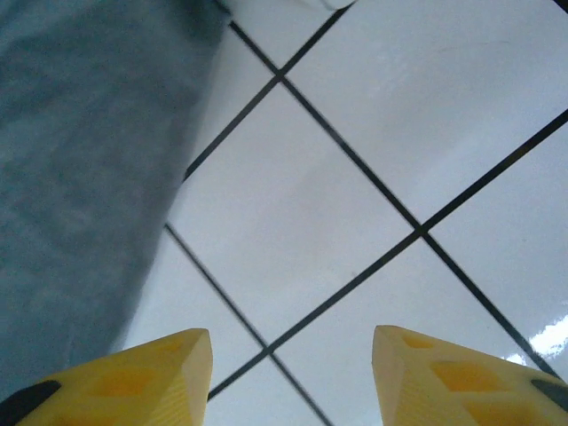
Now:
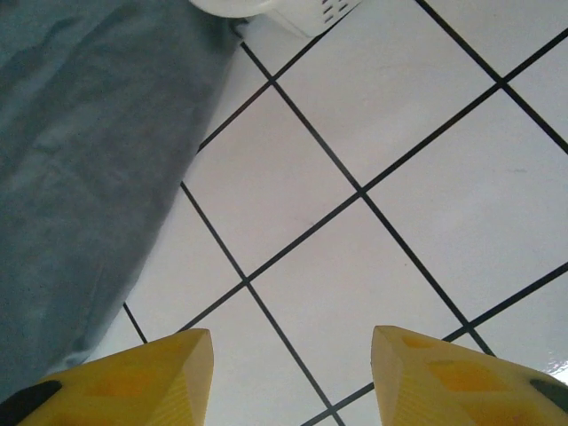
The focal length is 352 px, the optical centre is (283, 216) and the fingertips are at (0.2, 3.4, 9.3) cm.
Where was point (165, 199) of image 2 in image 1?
[146, 246]
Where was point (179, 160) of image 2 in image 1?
[159, 194]
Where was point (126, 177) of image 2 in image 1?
[89, 219]
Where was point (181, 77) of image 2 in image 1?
[148, 77]
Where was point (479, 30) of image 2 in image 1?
out of view
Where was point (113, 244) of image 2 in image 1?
[83, 306]
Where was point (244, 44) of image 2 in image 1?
[234, 25]
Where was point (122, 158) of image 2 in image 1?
[79, 193]
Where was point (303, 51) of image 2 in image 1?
[321, 32]
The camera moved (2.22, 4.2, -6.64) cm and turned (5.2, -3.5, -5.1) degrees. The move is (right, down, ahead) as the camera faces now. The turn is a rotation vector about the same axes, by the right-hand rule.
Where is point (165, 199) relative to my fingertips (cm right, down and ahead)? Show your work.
Same point in image 1: (146, 246)
Lens distortion: small
Corrected for the turn = (146, 246) rotated by (-5.2, 3.5, 5.1) degrees = (165, 266)
Shift in y = 266 - 199 = 67 px
Pixels from centre = 266 - 216 = 50 px
Depth = (focal length * move down - pixels from centre * move ahead) / shift = (352 * 4.2 - 50 * (-6.64)) / 67 = (1478.4 - (-332)) / 67 = 1810.4 / 67 = 27.0 cm
Right of the camera = (x - centre x) * depth / focal length = (165 - 283) * 27.0 / 352 = -9.1 cm
Down from the camera = (y - centre y) * depth / focal length = (199 - 216) * 27.0 / 352 = -1.3 cm
From the fingertips = (right, down, depth) - fingertips = (-9.1, -1.3, 27.0) - (0.2, 3.4, 9.3) = (-9.3, -4.7, 17.7) cm
Between the fingers? no
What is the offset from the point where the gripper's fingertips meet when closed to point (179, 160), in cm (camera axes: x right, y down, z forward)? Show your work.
Same point in image 1: (159, 194)
Lens distortion: small
Corrected for the turn = (159, 194) rotated by (-5.2, 3.5, 5.1) degrees = (184, 216)
Shift in y = 216 - 160 = 56 px
Pixels from centre = 216 - 216 = 0 px
Depth = (focal length * move down - pixels from centre * move ahead) / shift = (352 * 4.2 - 0 * (-6.64)) / 56 = (1478.4 - 0) / 56 = 1478.4 / 56 = 26.4 cm
Right of the camera = (x - centre x) * depth / focal length = (179 - 283) * 26.4 / 352 = -7.8 cm
Down from the camera = (y - centre y) * depth / focal length = (160 - 216) * 26.4 / 352 = -4.2 cm
From the fingertips = (right, down, depth) - fingertips = (-7.8, -4.2, 26.4) - (0.2, 3.4, 9.3) = (-8.0, -7.6, 17.1) cm
Between the fingers? no
